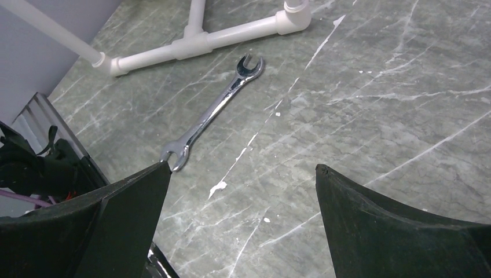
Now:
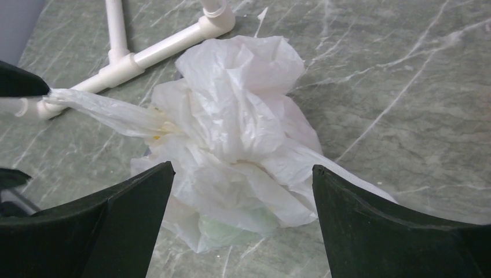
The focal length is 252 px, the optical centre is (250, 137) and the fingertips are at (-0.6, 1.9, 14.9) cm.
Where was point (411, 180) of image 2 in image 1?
[462, 215]
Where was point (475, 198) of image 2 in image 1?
out of view
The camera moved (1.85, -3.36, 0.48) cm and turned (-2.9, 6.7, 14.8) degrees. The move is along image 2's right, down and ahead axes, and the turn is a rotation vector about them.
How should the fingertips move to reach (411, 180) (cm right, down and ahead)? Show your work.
Match in image 1: (462, 215)
Lens distortion: small
With the camera's turn undone = (462, 215) rotated by (2.9, -6.7, -14.8) degrees = (424, 148)
Parallax in y = 148 − 180 = -32 px
Pixels from centre = 148 − 137 = 11 px
Depth = (focal length × move down − pixels from centre × move ahead) ÷ parallax = (252 × (-3.36) − 11 × 0.48) ÷ (-32) = (-846.72 − 5.28) ÷ (-32) = -852 ÷ (-32) = 26.6 cm
Right of the camera ≈ 17.2 cm
Down from the camera ≈ 4.5 cm
Offset = (right, down, depth) − fingertips = (17.2, 4.5, 26.6) − (-0.6, 1.9, 14.9) = (17.8, 2.6, 11.7) cm
Would the fingertips close on that exact spot? no
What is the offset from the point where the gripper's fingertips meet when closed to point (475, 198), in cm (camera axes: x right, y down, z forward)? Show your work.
Match in image 1: out of view, so can't triangulate
Estimated depth ≈ 24.7 cm
Right of the camera ≈ 22.4 cm
Down from the camera ≈ 6.1 cm
Offset = (right, down, depth) − fingertips = (22.4, 6.1, 24.7) − (-0.6, 1.9, 14.9) = (23.0, 4.2, 9.8) cm
Would the fingertips close on that exact spot? no
